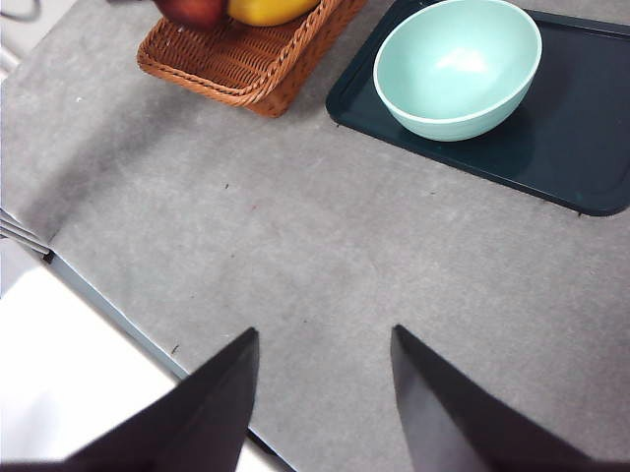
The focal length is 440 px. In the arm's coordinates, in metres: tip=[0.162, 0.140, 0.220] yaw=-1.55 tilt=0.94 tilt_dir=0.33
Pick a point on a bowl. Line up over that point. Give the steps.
Bowl: at (456, 68)
Spot straight below the gripper: (438, 424)
Gap right in the image ≈ 0.051 m
Gap up in the image ≈ 0.280 m
Image right, in the arm's axes = (cos(yaw), sin(yaw)) = (cos(-1.55), sin(-1.55)) = (0.021, -1.000)
Image up, in the arm's axes = (-sin(yaw), cos(yaw)) = (1.000, 0.021)
Move = gap right × image right + gap up × image up = 0.051 × (0.021, -1.000) + 0.280 × (1.000, 0.021) = (0.281, -0.045) m
Goal = tip + move = (0.162, 0.140) + (0.281, -0.045) = (0.443, 0.095) m
Length of the move = √(0.281² + (-0.045)²) = 0.285 m
Lined up already (within 0.02 m)? 0.285 ≥ 0.02, so no
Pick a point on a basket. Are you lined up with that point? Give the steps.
Basket: at (239, 64)
Spot straight below the gripper: (438, 424)
Gap right in the image ≈ -0.169 m
Gap up in the image ≈ 0.370 m
Image right, in the arm's axes = (cos(yaw), sin(yaw)) = (cos(-1.55), sin(-1.55)) = (0.021, -1.000)
Image up, in the arm's axes = (-sin(yaw), cos(yaw)) = (1.000, 0.021)
Move = gap right × image right + gap up × image up = -0.169 × (0.021, -1.000) + 0.370 × (1.000, 0.021) = (0.366, 0.177) m
Goal = tip + move = (0.162, 0.140) + (0.366, 0.177) = (0.528, 0.317) m
Length of the move = √(0.366² + 0.177²) = 0.407 m
Lined up (within 0.02 m)? 0.407 ≥ 0.02, so no
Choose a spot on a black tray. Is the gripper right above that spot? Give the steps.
Black tray: at (561, 149)
Spot straight below the gripper: (438, 424)
Gap right in the image ≈ 0.112 m
Gap up in the image ≈ 0.186 m
Image right, in the arm's axes = (cos(yaw), sin(yaw)) = (cos(-1.55), sin(-1.55)) = (0.021, -1.000)
Image up, in the arm's axes = (-sin(yaw), cos(yaw)) = (1.000, 0.021)
Move = gap right × image right + gap up × image up = 0.112 × (0.021, -1.000) + 0.186 × (1.000, 0.021) = (0.188, -0.108) m
Goal = tip + move = (0.162, 0.140) + (0.188, -0.108) = (0.350, 0.032) m
Length of the move = √(0.188² + (-0.108)²) = 0.217 m
Lined up (within 0.02 m)? 0.217 ≥ 0.02, so no
